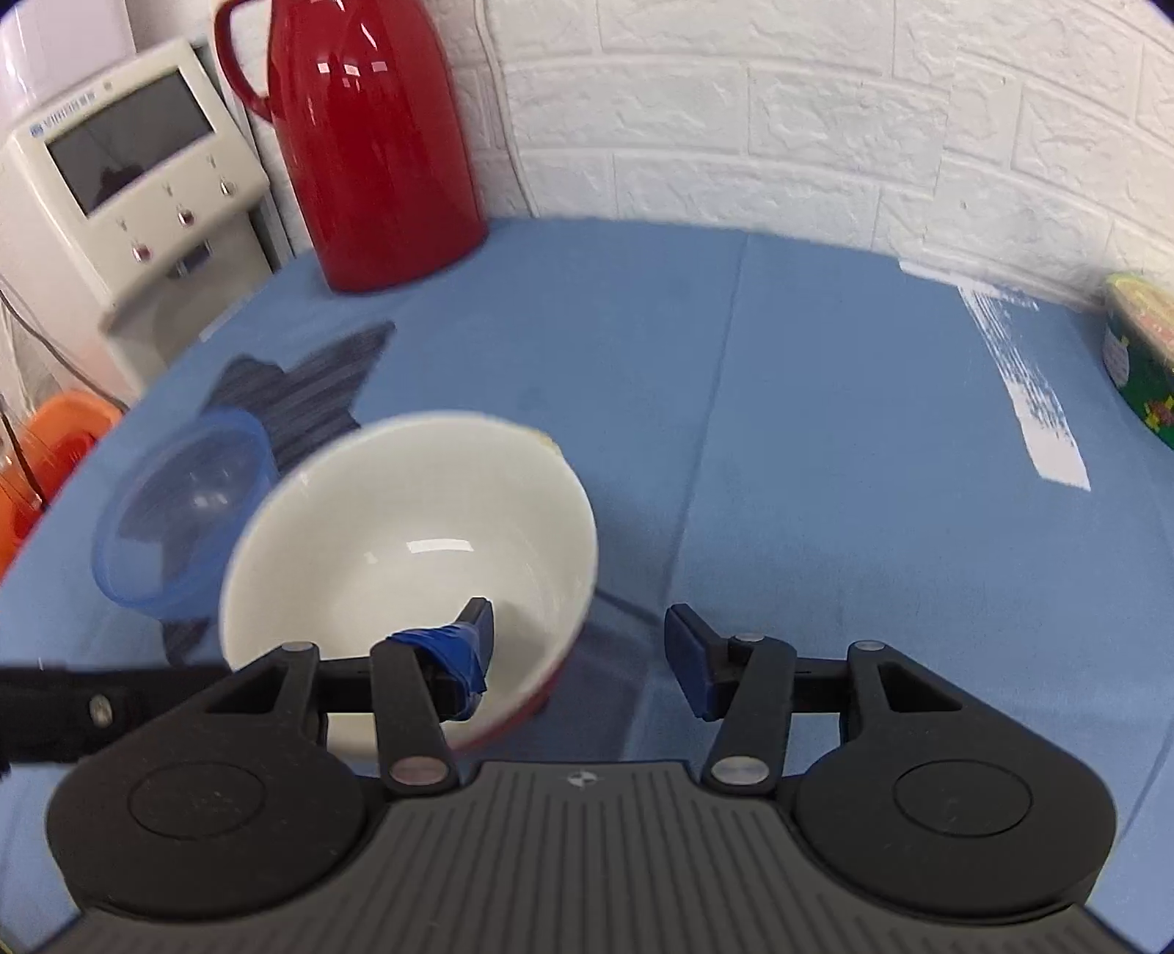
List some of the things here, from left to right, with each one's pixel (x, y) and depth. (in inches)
1. blue plastic cup: [165, 539], 7.9 in
2. red pitcher: [359, 103], 10.5 in

